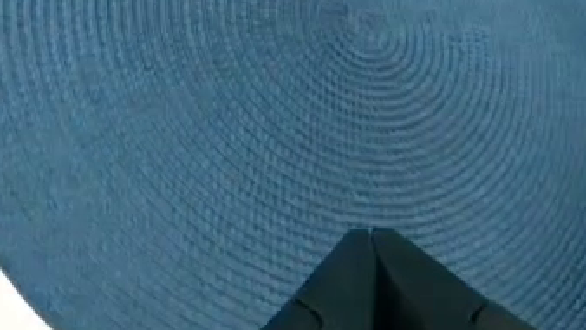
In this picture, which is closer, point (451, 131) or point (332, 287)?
point (332, 287)

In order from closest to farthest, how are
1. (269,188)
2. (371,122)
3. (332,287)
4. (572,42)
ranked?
(332,287), (269,188), (371,122), (572,42)

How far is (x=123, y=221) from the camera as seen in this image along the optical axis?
221 mm

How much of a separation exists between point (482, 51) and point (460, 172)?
0.075m

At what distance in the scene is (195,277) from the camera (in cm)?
22.4

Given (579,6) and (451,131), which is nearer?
(451,131)

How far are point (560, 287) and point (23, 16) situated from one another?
0.923ft

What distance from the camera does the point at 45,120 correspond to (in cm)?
22.0

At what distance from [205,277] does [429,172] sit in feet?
0.396

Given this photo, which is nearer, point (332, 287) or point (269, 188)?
point (332, 287)

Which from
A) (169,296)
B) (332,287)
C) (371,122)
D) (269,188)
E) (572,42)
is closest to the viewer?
(332,287)

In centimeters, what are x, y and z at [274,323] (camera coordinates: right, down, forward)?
(-0.2, 1.9, 6.8)

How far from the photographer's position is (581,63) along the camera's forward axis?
0.334 metres

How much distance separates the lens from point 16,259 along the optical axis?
0.669 ft

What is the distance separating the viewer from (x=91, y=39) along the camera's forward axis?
0.234 meters

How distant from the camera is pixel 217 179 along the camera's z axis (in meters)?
0.238

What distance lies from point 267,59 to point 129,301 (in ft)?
0.399

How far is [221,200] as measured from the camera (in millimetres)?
236

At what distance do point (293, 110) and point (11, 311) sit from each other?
0.458ft

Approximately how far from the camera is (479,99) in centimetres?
29.9

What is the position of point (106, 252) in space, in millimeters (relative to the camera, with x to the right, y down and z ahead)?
(-71, 33, 215)

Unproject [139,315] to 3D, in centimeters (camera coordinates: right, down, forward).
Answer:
(-5.8, 5.7, 21.4)

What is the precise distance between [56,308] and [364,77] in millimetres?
170
